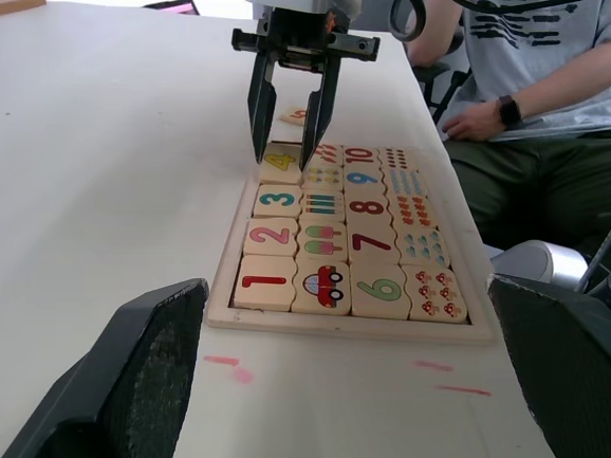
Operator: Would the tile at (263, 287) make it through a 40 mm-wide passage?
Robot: yep
